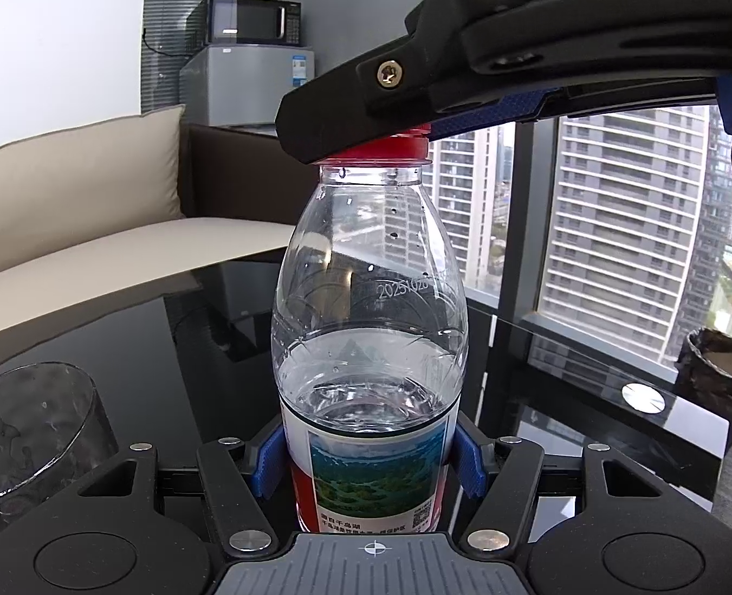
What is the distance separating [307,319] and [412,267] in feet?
0.099

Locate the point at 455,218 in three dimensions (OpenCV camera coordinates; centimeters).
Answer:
(34.8, -31.0, 152.8)

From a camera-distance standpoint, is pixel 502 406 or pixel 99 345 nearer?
pixel 502 406

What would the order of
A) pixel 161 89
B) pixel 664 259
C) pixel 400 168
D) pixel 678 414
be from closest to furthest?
pixel 400 168
pixel 678 414
pixel 664 259
pixel 161 89

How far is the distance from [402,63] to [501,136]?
1.371m

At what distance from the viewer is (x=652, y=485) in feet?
0.204

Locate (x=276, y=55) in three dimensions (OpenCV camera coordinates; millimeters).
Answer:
(-399, -1068, 1514)

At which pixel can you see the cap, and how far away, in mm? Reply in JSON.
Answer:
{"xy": [385, 150], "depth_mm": 93}

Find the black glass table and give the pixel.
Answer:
(120, 337)

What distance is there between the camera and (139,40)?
122.3 cm

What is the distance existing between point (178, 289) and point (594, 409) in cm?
46.9

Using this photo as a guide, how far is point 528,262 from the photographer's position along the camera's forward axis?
1335 mm

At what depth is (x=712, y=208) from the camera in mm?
843

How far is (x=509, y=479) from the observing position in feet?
0.247

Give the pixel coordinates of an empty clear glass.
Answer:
(27, 424)

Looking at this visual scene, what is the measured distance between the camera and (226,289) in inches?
18.41

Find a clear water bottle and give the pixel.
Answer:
[371, 327]

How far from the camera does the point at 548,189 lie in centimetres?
126.3

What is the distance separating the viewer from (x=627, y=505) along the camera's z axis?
0.188ft

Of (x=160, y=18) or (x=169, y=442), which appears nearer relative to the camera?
(x=169, y=442)

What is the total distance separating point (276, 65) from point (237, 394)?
1695mm
